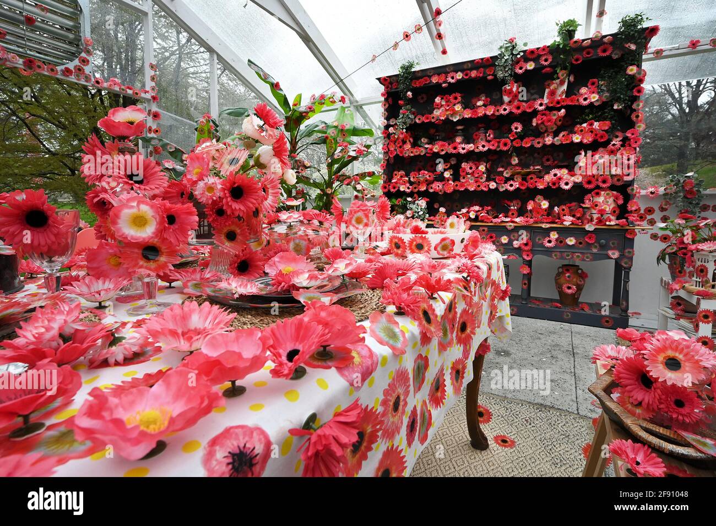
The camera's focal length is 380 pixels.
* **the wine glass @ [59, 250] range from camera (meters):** 0.853
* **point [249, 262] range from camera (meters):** 1.042
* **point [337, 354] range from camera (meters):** 0.665
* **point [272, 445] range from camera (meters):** 0.526
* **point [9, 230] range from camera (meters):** 0.775
